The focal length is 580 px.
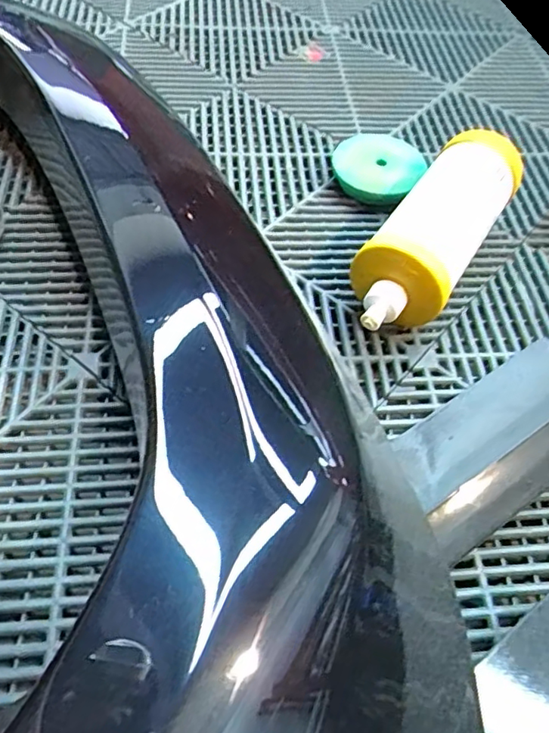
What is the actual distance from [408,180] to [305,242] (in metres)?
0.122

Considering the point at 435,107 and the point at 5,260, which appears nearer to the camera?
the point at 5,260

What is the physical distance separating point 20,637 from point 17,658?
0.011 m

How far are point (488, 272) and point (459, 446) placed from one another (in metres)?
0.214

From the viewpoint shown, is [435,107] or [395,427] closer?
[395,427]

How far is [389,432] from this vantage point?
44.8 cm

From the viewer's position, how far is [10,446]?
42.9 centimetres

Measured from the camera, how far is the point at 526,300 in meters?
0.552

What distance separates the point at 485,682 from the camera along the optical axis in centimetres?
32.2

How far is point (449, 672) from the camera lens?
0.307 meters

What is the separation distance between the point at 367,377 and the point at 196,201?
19.9cm

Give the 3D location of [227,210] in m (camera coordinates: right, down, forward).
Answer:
(-0.037, -0.123, 0.458)

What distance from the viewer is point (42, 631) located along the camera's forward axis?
14.19 inches

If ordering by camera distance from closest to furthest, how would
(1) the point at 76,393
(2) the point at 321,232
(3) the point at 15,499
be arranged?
(3) the point at 15,499
(1) the point at 76,393
(2) the point at 321,232

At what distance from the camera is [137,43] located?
0.799 metres

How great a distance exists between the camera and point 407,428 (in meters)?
0.454

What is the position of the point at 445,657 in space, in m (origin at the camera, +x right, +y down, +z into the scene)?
(0.092, 0.156, 0.310)

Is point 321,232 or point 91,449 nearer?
point 91,449

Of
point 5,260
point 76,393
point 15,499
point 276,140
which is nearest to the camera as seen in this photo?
point 15,499

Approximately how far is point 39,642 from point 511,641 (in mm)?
283

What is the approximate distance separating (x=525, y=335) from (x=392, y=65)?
0.466 metres

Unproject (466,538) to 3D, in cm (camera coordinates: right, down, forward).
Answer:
(13.0, 11.6, 39.1)

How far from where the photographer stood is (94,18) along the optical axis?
791mm
